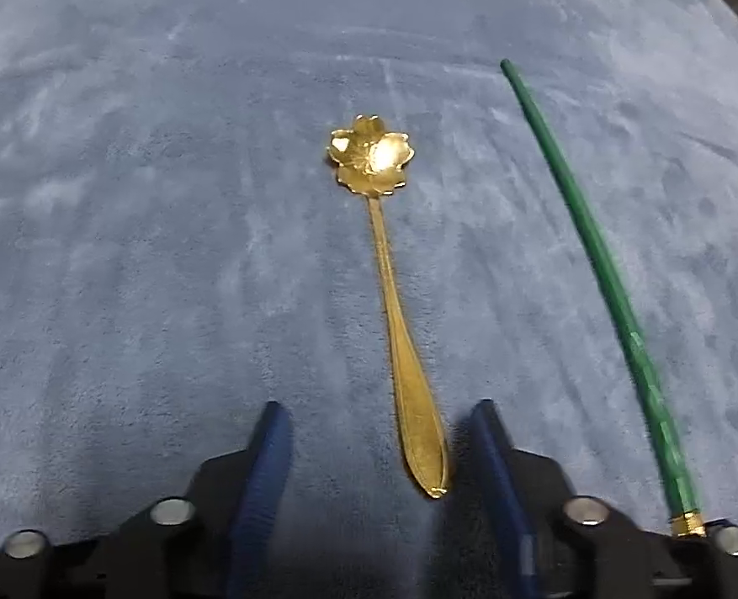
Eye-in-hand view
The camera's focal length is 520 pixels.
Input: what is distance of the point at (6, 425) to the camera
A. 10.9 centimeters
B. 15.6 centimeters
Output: A
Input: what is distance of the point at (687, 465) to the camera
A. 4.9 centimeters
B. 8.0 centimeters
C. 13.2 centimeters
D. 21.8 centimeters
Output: C
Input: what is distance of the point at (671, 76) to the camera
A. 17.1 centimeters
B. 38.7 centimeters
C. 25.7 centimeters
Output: C
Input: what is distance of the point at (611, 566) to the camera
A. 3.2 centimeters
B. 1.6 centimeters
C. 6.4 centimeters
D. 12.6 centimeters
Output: C
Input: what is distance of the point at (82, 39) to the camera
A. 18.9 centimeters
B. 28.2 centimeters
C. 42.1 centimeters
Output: A
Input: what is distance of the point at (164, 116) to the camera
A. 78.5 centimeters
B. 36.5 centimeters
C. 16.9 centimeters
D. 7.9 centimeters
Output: C
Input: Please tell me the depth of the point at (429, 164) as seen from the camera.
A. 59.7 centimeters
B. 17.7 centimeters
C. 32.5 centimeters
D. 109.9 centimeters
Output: B
